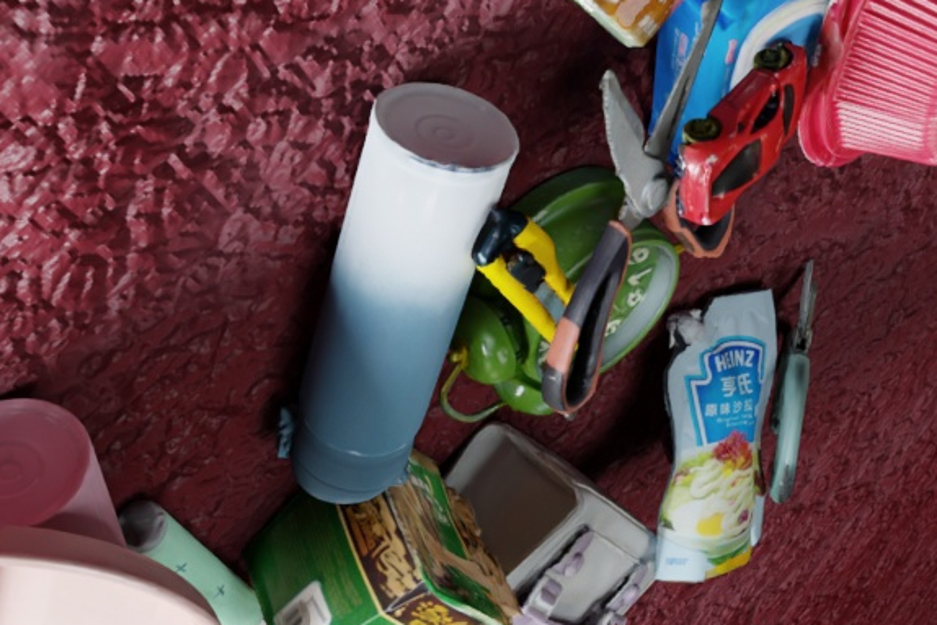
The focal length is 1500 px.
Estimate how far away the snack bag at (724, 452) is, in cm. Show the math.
Edges: (726, 294), (709, 578)
Real span across the line of sight ≈ 19.0 cm
Span in pixels = √((726 - 709)² + (578 - 294)²) = 285 px
Distance = focal length · real span / span in pixels = 1500 · 19.0 / 285 = 100.0 cm
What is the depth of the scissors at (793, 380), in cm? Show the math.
Edges: (809, 260), (776, 503)
Real span across the line of sight ≈ 17.2 cm
Span in pixels = √((809 - 776)² + (503 - 260)²) = 245 px
Distance = focal length · real span / span in pixels = 1500 · 17.2 / 245 = 105.3 cm
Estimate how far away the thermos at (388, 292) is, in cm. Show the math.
Edges: (459, 89), (316, 499)
Real span across the line of sight ≈ 20.1 cm
Span in pixels = √((459 - 316)² + (499 - 89)²) = 434 px
Distance = focal length · real span / span in pixels = 1500 · 20.1 / 434 = 69.5 cm
